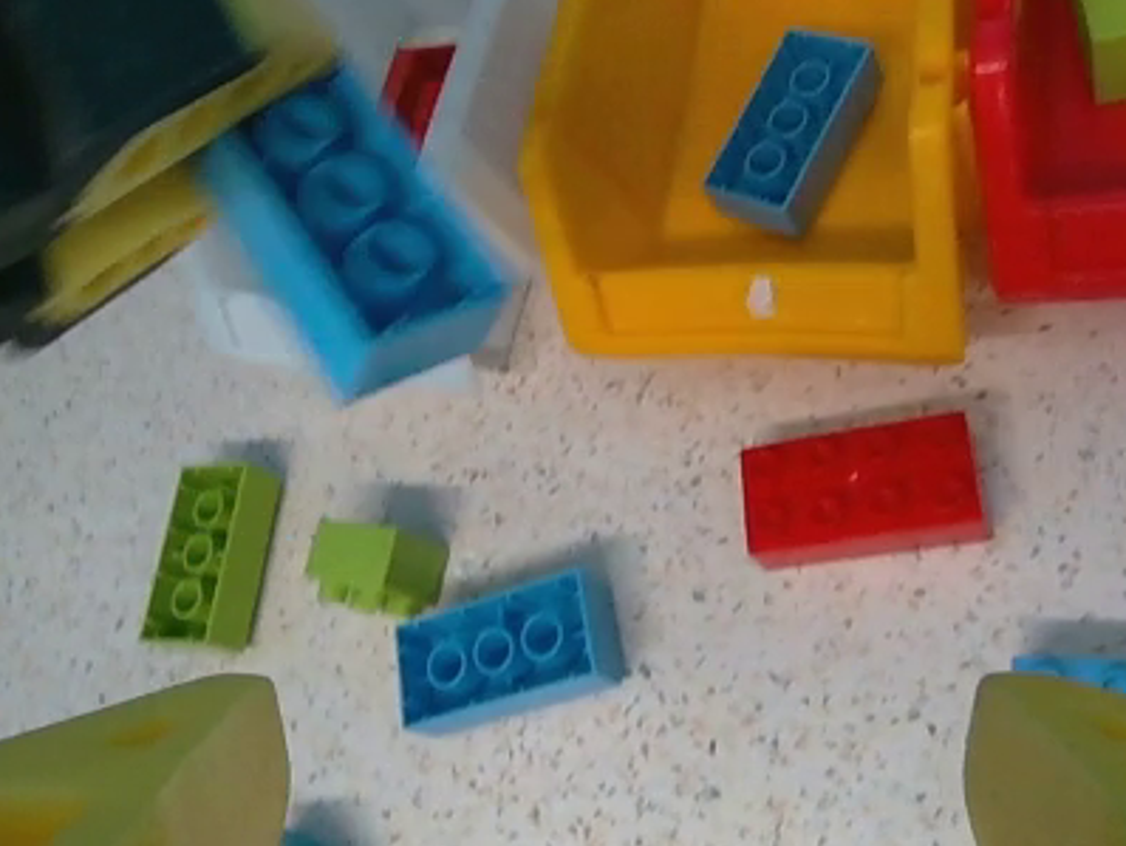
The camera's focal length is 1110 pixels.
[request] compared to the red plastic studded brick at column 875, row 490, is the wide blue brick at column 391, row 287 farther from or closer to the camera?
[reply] closer
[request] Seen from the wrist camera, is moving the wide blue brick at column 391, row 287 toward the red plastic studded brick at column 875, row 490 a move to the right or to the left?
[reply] right
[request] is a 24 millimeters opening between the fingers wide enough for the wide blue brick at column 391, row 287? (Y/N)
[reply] N
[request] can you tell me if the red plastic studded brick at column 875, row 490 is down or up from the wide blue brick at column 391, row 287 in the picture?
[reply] down
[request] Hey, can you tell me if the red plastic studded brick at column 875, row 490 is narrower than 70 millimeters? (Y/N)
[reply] Y
